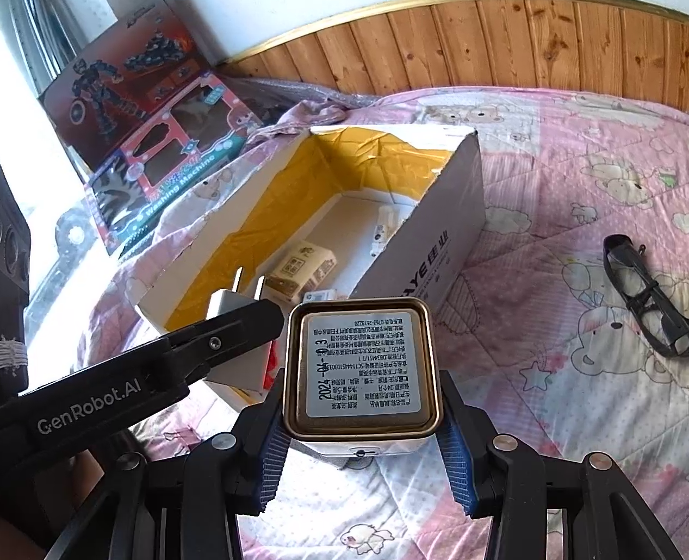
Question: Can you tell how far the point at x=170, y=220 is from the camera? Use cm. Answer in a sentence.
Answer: The range from the camera to the point at x=170, y=220 is 62.2 cm.

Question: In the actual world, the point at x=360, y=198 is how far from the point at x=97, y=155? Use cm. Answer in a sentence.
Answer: The point at x=360, y=198 and the point at x=97, y=155 are 77.8 cm apart.

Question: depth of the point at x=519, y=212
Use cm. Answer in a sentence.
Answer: The depth of the point at x=519, y=212 is 35.0 cm.

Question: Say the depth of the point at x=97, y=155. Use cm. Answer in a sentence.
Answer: The camera is separated from the point at x=97, y=155 by 69.4 cm.

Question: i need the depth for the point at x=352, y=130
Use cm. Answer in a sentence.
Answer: The z-distance from the camera to the point at x=352, y=130 is 36.8 cm.

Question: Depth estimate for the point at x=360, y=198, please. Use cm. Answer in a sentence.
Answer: From the lens, the point at x=360, y=198 is about 46.5 cm away.

